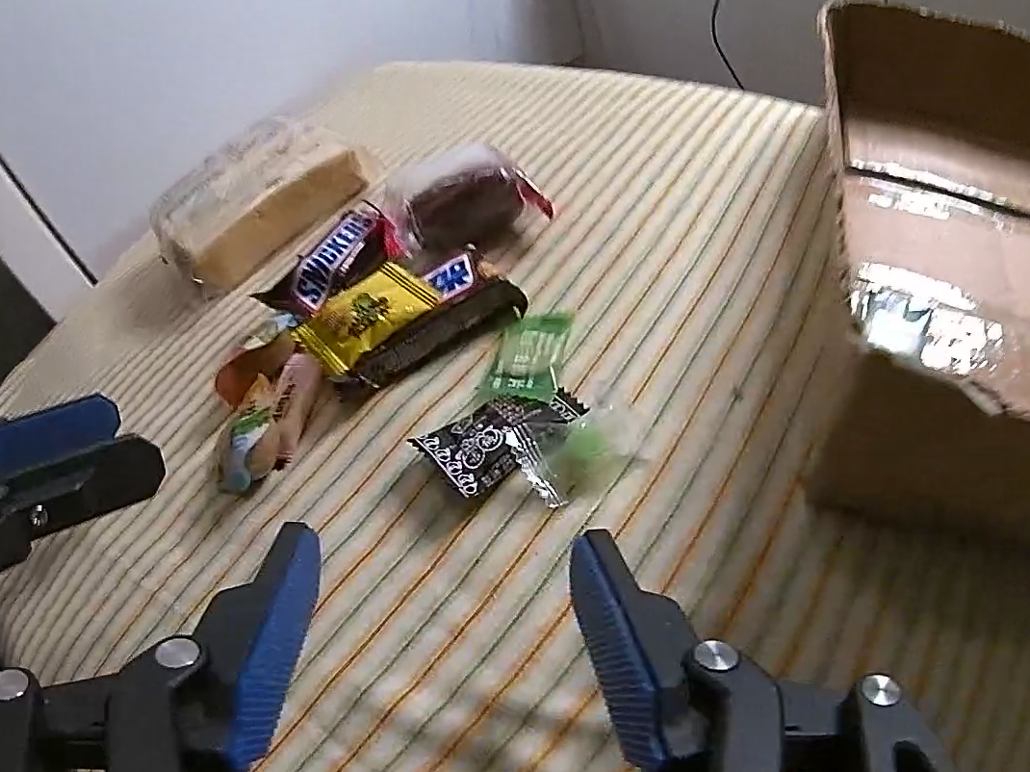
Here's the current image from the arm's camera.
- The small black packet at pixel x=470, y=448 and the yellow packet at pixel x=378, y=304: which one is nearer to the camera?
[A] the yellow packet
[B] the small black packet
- B
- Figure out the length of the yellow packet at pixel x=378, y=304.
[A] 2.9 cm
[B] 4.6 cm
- B
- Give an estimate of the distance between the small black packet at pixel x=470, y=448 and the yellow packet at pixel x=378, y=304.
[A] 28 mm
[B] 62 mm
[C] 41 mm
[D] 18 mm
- B
